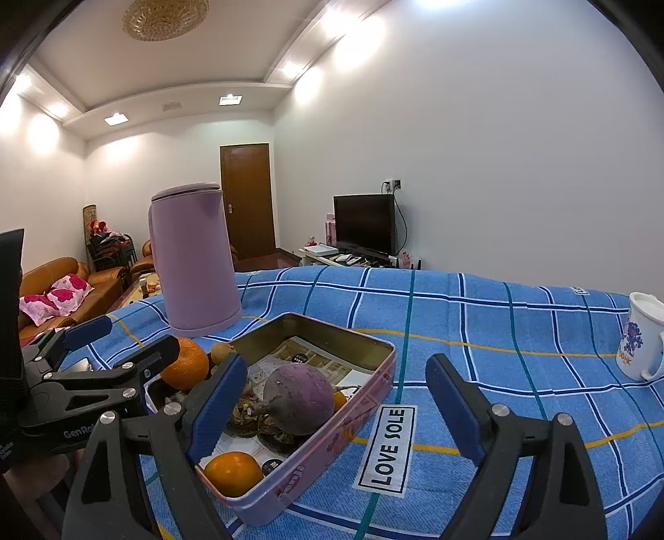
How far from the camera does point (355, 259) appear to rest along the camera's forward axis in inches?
79.49

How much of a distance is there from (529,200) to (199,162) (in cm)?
440.0

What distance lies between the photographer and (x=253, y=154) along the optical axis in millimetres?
3819

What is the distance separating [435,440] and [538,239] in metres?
1.26

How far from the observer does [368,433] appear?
7.36 inches

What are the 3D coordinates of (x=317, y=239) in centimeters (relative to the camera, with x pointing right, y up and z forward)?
(-21.2, 56.8, 304.2)

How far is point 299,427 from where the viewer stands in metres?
0.14

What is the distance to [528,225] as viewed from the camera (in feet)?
3.24

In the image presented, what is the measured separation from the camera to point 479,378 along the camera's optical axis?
0.748 feet

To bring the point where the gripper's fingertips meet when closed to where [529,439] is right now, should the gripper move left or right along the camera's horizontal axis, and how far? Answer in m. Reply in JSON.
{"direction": "right", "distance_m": 0.060}

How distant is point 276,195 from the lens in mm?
4122

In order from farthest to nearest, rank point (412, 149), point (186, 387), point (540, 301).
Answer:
point (412, 149) → point (540, 301) → point (186, 387)

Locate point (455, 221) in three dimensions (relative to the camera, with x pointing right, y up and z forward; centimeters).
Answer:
(72.9, 39.0, 138.6)

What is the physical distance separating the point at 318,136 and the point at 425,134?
160.0 cm

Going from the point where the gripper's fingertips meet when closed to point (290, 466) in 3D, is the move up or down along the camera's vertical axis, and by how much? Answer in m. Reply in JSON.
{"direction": "down", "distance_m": 0.069}

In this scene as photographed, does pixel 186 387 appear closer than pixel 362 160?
Yes

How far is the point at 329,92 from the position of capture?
2.17 metres

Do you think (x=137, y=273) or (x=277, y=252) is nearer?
(x=137, y=273)

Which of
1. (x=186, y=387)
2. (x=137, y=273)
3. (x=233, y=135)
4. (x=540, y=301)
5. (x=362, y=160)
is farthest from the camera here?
(x=233, y=135)

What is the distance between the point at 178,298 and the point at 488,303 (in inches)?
18.07

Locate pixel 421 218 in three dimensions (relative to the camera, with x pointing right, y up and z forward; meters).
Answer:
(0.582, 0.457, 1.623)

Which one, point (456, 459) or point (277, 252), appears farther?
point (277, 252)

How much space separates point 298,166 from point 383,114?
1.77 metres

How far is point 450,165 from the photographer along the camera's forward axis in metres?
1.31

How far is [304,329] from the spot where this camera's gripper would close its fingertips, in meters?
0.18

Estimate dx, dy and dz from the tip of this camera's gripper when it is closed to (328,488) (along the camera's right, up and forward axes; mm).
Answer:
(-6, -106, 10)

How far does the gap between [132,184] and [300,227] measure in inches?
118.83
